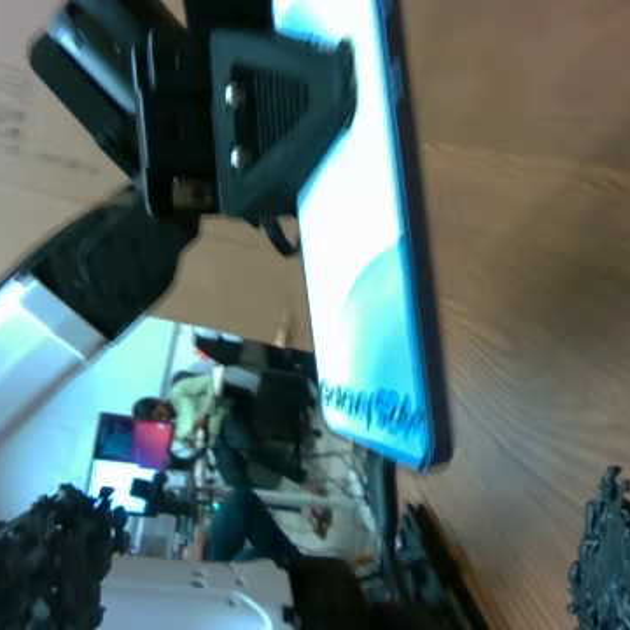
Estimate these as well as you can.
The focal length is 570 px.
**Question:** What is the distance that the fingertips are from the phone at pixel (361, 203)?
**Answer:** approximately 83 mm

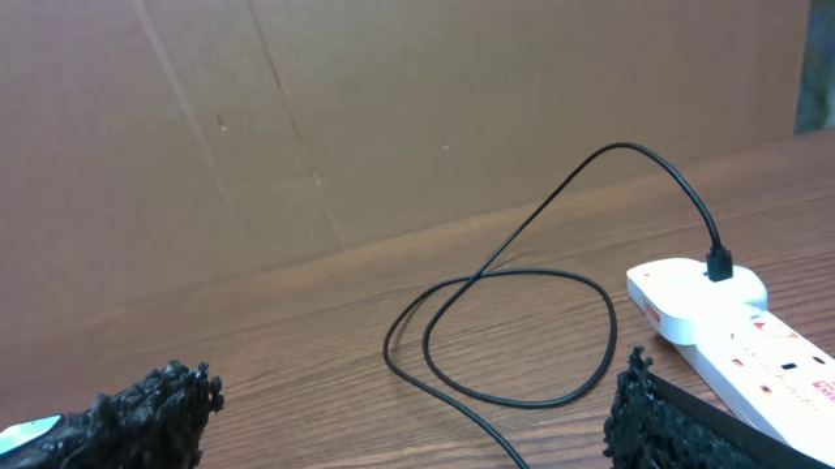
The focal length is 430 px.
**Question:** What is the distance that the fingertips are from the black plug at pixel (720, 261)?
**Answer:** approximately 299 mm

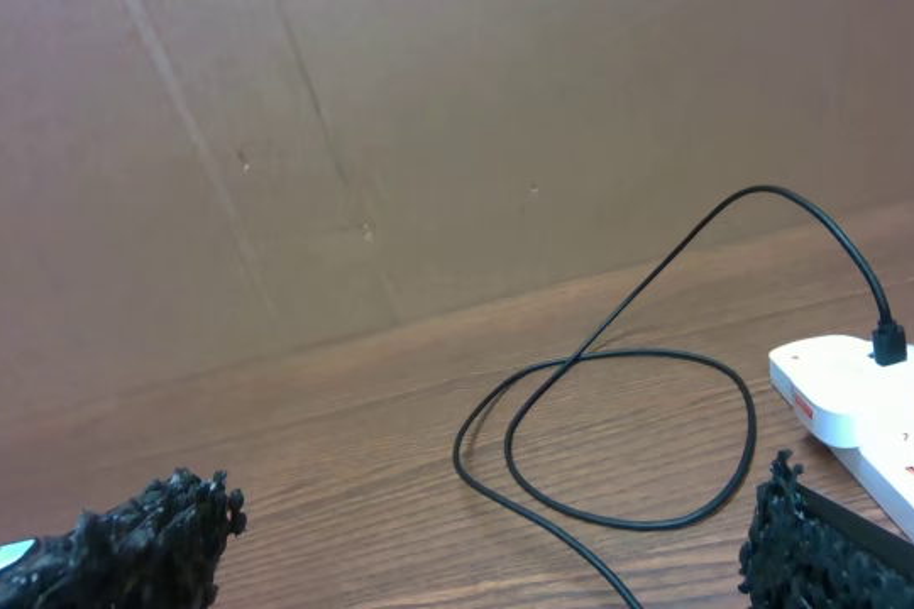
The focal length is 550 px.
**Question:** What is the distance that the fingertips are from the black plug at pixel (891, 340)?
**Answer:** approximately 316 mm

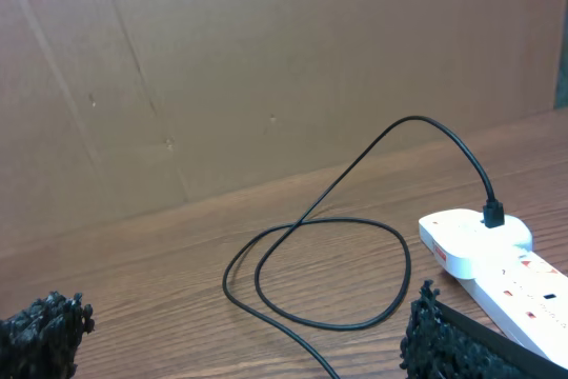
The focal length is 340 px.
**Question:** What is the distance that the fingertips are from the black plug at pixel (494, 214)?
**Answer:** approximately 316 mm

